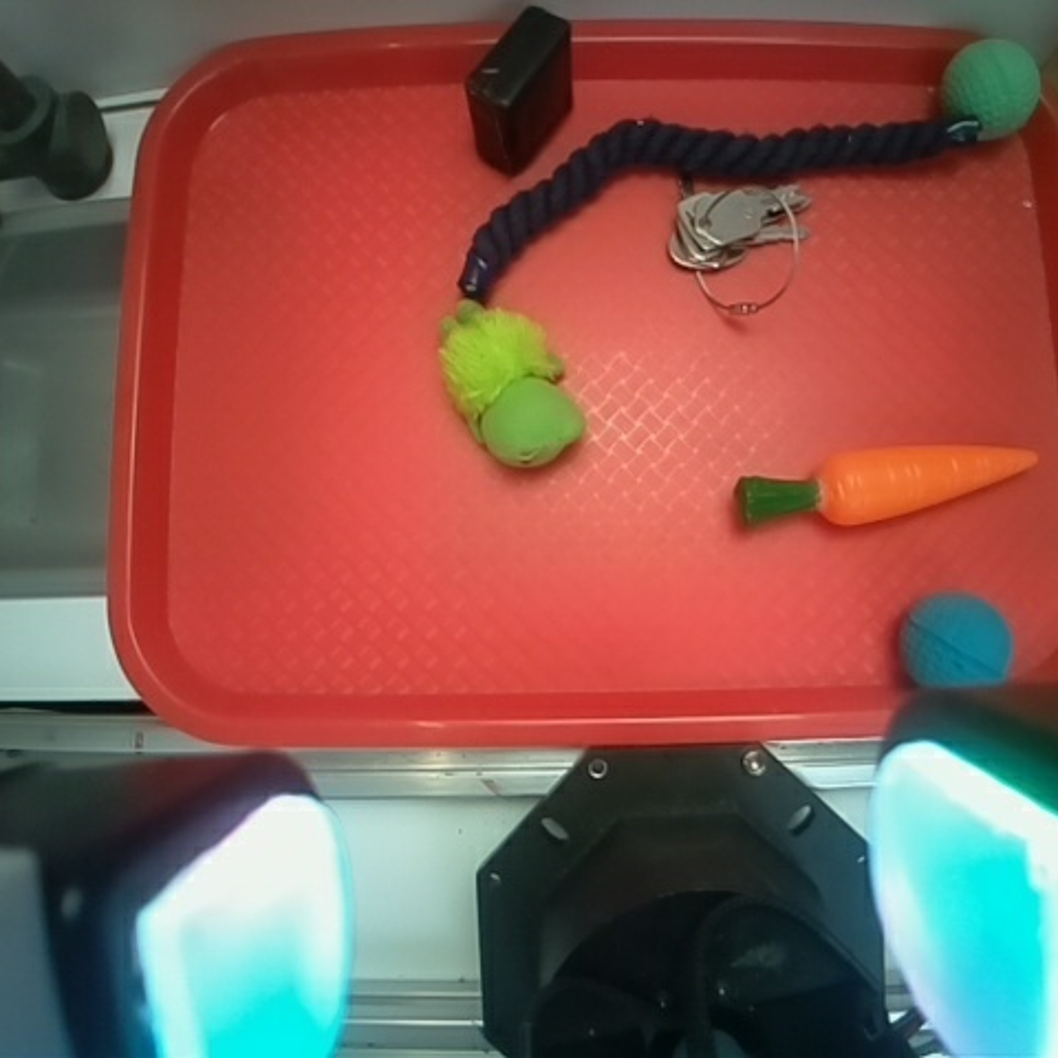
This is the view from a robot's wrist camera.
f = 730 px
Let's figure out how wide the turtle is. Measure in mm. Digits only.
41

How far off is the turtle from whoever took this picture? Measure in mm. Digits only.
266

The turtle at (510,389) from the tray at (344,598), distance? Measure in mm. Digits only.
109

What is the depth value of the orange carrot toy? Measure in mm. Digits only.
284

Now find how far the orange carrot toy at (920,486) is from the black box at (519,91). Measure in mm. Digits only.
217

